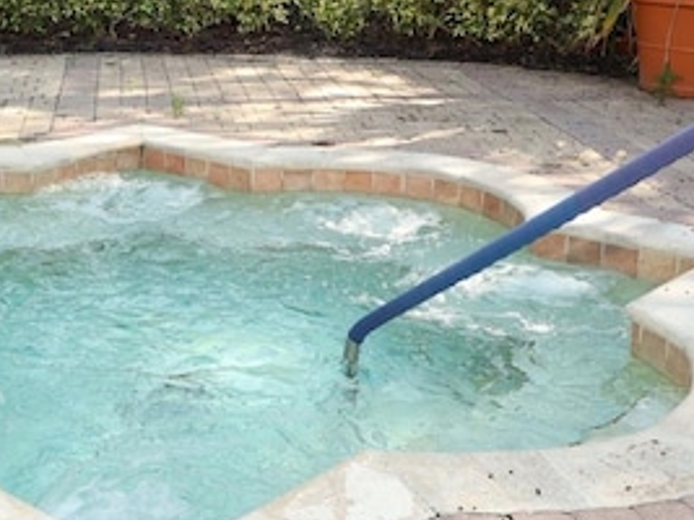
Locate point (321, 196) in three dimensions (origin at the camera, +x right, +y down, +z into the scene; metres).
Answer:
(-0.12, -0.29, 5.25)

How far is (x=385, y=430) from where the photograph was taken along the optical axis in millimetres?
3454

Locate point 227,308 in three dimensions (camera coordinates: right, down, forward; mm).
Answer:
(-451, 181, 4346)

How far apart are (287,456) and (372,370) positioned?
2.16ft

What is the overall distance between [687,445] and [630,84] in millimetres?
5117

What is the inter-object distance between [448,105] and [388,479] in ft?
14.9

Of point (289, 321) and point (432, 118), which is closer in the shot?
point (289, 321)

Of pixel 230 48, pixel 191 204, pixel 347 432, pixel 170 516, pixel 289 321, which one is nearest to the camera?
pixel 170 516

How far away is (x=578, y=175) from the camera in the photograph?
17.6 feet

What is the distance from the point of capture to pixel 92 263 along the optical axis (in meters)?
4.61

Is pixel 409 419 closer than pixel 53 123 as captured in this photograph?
Yes

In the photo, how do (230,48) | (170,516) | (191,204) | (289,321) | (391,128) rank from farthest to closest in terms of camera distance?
(230,48) > (391,128) > (191,204) > (289,321) > (170,516)

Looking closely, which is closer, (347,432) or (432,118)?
(347,432)

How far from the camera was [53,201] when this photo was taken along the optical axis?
16.7ft

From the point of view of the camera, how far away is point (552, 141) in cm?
605

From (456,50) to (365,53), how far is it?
657 mm

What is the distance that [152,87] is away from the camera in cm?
707

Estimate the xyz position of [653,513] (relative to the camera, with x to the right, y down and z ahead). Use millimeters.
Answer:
(633, 532, 2543)

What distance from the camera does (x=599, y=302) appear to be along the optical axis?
4238 millimetres

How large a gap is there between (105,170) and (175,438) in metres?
2.44

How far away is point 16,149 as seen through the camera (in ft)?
17.3

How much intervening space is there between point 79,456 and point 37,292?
130 centimetres

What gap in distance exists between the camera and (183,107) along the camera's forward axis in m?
6.41
